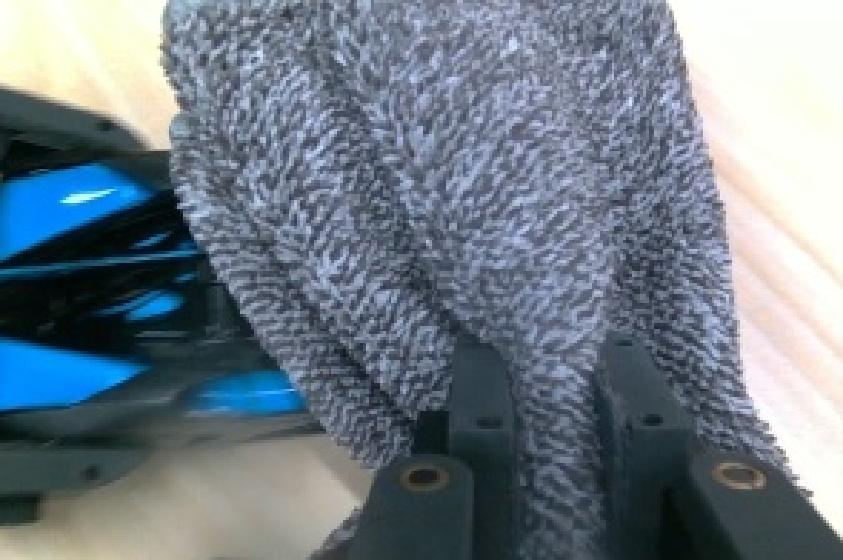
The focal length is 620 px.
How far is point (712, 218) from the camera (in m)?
0.10
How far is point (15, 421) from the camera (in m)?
0.12
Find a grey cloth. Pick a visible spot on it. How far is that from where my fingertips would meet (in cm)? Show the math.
Where the fingertips would meet: at (536, 378), depth ≈ 11.2 cm
Grey cloth: at (444, 178), depth ≈ 9.1 cm
Ahead = object depth − fingertip depth = 9.1 − 11.2 = -2.1 cm
Right of the fingertips ≈ -1.5 cm
Down from the fingertips ≈ -3.0 cm
Straight-line distance = √(ahead² + right² + down²) = √((-2.1)² + (-1.5)² + (-3.0)²) = 4.0 cm
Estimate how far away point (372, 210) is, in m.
0.09
